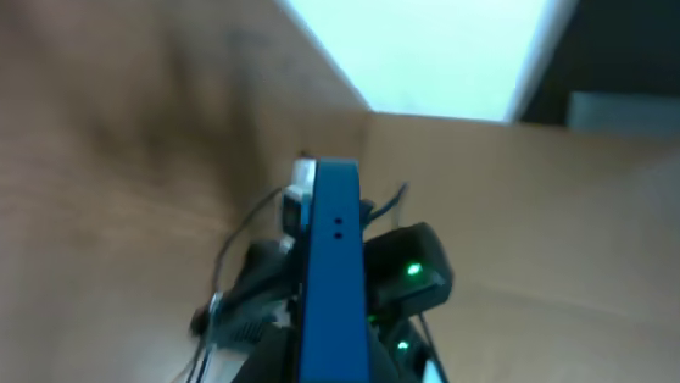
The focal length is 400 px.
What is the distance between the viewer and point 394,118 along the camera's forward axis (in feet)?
3.638

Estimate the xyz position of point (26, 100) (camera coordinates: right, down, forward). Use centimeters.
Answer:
(-22.2, -6.4, 26.8)

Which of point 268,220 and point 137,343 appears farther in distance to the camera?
point 268,220

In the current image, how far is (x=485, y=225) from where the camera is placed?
0.997m

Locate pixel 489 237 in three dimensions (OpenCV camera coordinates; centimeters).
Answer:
(36.8, 11.3, 99.2)

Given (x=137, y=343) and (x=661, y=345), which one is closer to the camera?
(x=137, y=343)

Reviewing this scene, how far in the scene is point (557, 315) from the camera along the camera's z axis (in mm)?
925

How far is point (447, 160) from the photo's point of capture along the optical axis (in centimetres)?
104.6

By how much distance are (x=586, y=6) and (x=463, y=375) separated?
81.5 cm

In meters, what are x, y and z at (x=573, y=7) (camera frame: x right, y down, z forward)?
(0.336, -0.264, 0.578)

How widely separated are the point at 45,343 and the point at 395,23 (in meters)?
0.576

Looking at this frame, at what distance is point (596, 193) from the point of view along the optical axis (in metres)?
0.928

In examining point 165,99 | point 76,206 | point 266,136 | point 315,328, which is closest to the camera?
point 315,328

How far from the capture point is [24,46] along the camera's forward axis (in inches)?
10.31

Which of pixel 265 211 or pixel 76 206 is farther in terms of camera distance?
pixel 265 211

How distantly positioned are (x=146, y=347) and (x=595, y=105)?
1034 mm

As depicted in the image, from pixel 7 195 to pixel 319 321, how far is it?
30.2 cm

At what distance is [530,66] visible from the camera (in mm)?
688

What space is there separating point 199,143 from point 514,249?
2.636 ft

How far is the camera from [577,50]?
71.7 cm

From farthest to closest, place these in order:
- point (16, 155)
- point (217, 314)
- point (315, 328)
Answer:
point (16, 155) > point (217, 314) > point (315, 328)

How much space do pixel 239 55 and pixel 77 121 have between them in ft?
0.793

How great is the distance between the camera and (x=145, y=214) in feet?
1.280
